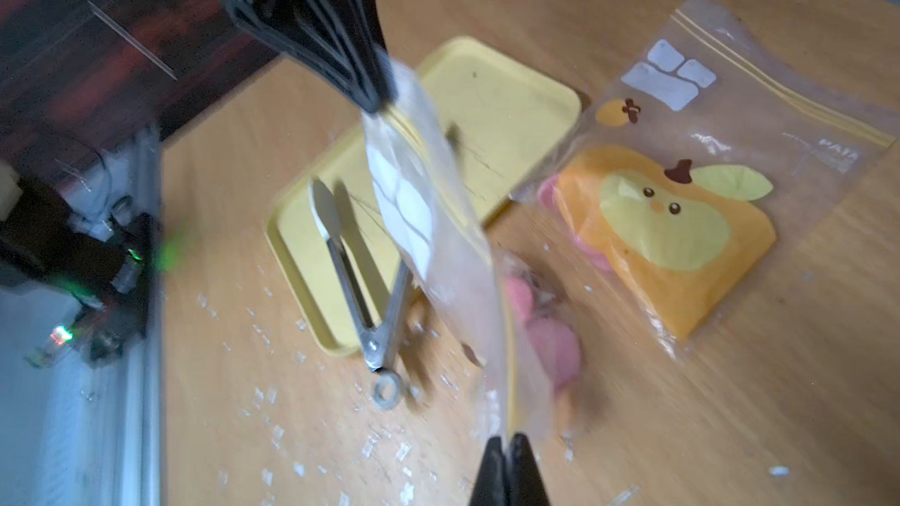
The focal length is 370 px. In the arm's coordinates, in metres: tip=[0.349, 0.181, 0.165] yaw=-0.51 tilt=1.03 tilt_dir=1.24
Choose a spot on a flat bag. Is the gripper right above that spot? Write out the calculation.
Flat bag: pixel (710, 183)
Where the gripper would land: (575, 471)
Offset right in the picture ≈ 0.109 m
Offset up in the picture ≈ 0.156 m
Picture right, in the arm's axes = (cos(yaw), sin(yaw)) = (cos(-0.51), sin(-0.51)) = (0.873, -0.488)
Picture up, in the arm's axes = (-sin(yaw), cos(yaw)) = (0.488, 0.873)
Move = offset right * picture right + offset up * picture up = 0.109 * (0.873, -0.488) + 0.156 * (0.488, 0.873) = (0.171, 0.083) m
Goal = tip + move = (0.349, 0.181) + (0.171, 0.083) = (0.520, 0.264) m
Distance to move = sqrt(0.171^2 + 0.083^2) = 0.190 m
Lined up (within 0.02 m)? 0.190 >= 0.02, so no
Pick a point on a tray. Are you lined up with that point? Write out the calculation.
Tray: pixel (501, 103)
Where the gripper would land: (575, 471)
Offset right in the picture ≈ -0.045 m
Offset up in the picture ≈ 0.307 m
Picture right, in the arm's axes = (cos(yaw), sin(yaw)) = (cos(-0.51), sin(-0.51)) = (0.873, -0.488)
Picture up, in the arm's axes = (-sin(yaw), cos(yaw)) = (0.488, 0.873)
Move = offset right * picture right + offset up * picture up = -0.045 * (0.873, -0.488) + 0.307 * (0.488, 0.873) = (0.111, 0.290) m
Goal = tip + move = (0.349, 0.181) + (0.111, 0.290) = (0.460, 0.471) m
Distance to move = sqrt(0.111^2 + 0.290^2) = 0.311 m
Lined up (within 0.02 m)? 0.311 >= 0.02, so no
